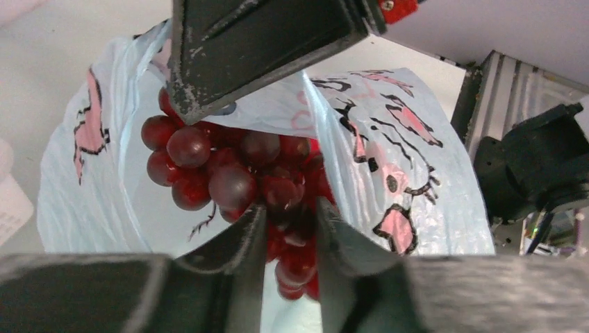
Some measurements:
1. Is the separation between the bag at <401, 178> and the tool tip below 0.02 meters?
nope
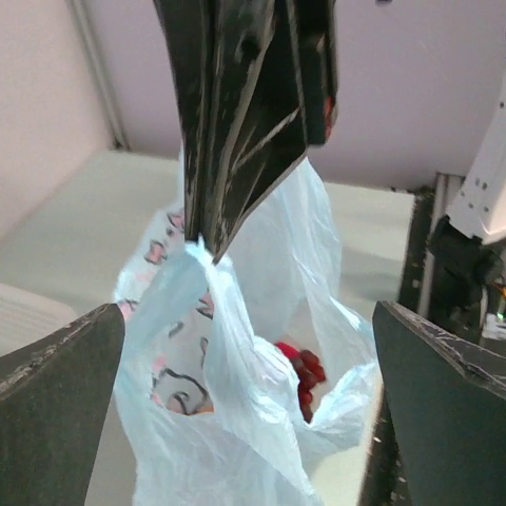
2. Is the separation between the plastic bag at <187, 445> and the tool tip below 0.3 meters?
yep
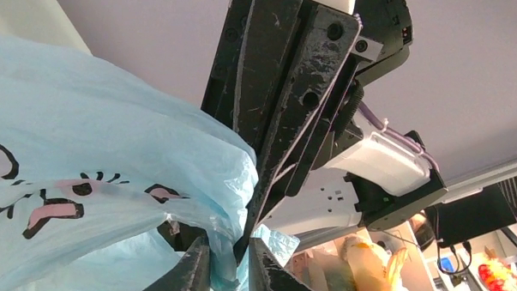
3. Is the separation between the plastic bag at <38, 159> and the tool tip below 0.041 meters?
nope
